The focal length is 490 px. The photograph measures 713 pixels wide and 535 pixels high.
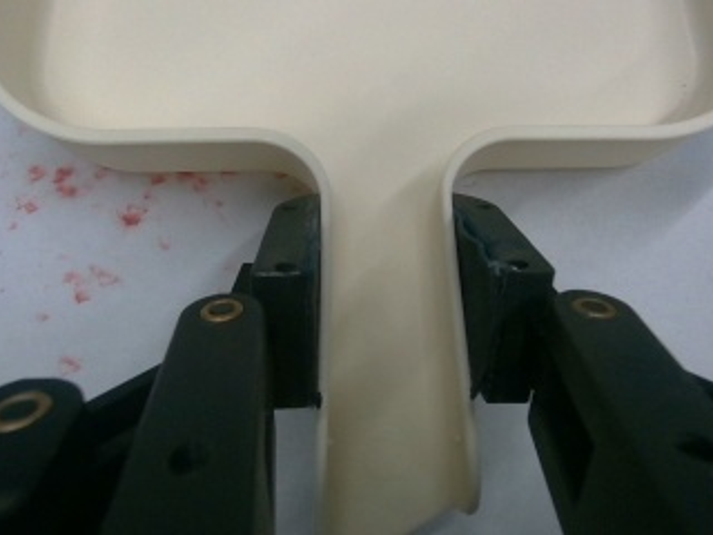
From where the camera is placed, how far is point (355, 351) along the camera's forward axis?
9.5 centimetres

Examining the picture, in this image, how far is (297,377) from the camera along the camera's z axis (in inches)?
2.83

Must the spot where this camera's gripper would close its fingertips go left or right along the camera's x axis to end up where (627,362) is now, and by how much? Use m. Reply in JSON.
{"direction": "right", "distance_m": 0.027}

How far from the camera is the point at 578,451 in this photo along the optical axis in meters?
0.060

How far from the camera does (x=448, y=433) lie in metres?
0.091

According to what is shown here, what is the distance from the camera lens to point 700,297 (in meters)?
0.111

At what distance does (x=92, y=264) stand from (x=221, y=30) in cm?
6.4

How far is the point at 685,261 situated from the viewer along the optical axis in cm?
11.3

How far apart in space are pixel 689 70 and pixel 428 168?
0.219 ft

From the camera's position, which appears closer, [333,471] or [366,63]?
[333,471]

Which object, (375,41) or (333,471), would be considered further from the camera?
(375,41)

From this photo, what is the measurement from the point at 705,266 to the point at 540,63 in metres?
0.062

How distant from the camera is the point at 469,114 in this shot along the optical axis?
0.110 metres

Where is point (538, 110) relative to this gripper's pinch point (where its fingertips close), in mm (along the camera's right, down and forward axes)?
(37, -32, 4)

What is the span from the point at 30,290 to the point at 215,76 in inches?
2.59

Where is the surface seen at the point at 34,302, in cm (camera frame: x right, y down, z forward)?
(-7.5, 0.8, 11.1)

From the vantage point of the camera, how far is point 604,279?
0.112m

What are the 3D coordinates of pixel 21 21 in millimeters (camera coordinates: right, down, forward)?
(-75, -55, 107)

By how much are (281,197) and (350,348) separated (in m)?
0.040

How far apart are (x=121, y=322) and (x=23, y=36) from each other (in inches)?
2.64

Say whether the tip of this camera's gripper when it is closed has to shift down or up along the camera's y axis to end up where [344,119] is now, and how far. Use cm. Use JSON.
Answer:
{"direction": "up", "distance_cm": 2.9}

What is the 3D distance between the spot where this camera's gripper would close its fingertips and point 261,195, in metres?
0.032

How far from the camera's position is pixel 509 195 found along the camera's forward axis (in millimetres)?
111

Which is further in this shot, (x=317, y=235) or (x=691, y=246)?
(x=691, y=246)

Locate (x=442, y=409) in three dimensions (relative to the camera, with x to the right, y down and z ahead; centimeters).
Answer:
(1.6, 2.7, 9.2)
